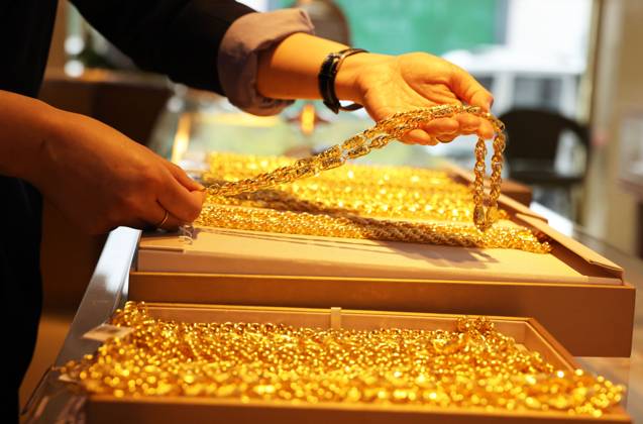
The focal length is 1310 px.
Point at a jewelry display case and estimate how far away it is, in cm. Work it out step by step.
Position in the image: (400, 278)
Edges: (137, 261), (634, 294)
Size in the image = sqrt((634 - 137)^2 + (294 - 261)^2) = 498 px
True size: about 39.1 cm
Depth = focal length * true size / size in the image = 1310 * 39.1 / 498 = 102.9 cm
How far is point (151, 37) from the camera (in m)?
1.395
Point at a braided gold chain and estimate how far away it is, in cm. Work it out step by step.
Position in the image: (381, 141)
Edges: (207, 188), (502, 151)
Size in the image = sqrt((502 - 207)^2 + (188 - 151)^2) = 297 px
True size: about 26.9 cm
Depth = focal length * true size / size in the image = 1310 * 26.9 / 297 = 118.6 cm
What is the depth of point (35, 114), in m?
1.005
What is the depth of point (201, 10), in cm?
136.9
